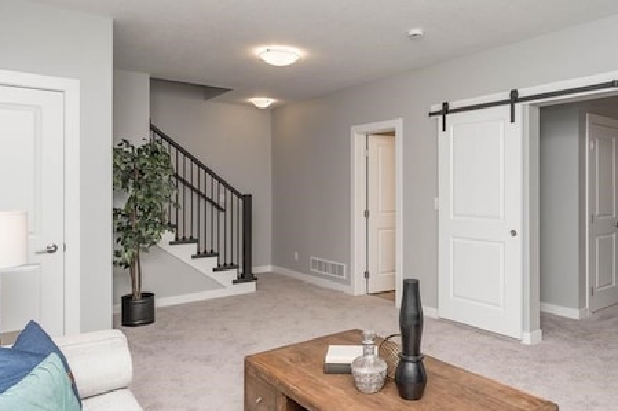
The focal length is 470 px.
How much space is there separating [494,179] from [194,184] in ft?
13.8

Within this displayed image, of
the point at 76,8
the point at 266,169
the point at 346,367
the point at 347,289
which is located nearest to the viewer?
the point at 346,367

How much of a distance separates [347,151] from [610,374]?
3.71 m

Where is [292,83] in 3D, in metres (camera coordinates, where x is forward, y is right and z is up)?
(5.59, -0.19, 1.45)

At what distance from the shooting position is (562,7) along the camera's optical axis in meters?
3.06

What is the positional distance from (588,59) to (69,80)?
3806 mm

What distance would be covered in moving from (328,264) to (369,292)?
70cm

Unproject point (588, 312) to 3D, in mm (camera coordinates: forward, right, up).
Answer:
(4707, 2892, -1113)

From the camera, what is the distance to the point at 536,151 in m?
3.96

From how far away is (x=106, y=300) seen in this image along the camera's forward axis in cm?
375

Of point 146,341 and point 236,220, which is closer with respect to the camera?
point 146,341

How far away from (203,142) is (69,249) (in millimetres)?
3621

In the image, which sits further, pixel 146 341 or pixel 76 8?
pixel 146 341

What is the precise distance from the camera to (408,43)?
396cm

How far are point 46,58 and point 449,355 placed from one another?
3.66m

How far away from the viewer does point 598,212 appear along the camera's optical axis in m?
4.86

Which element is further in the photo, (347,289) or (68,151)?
(347,289)

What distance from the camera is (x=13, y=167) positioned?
339 cm

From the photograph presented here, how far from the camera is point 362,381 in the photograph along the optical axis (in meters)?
1.97

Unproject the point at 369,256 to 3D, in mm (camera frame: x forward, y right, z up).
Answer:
(5978, 776, -639)

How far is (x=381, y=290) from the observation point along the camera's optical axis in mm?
6137

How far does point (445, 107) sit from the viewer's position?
176 inches

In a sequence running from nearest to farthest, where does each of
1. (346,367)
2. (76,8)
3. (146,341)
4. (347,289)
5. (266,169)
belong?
1. (346,367)
2. (76,8)
3. (146,341)
4. (347,289)
5. (266,169)
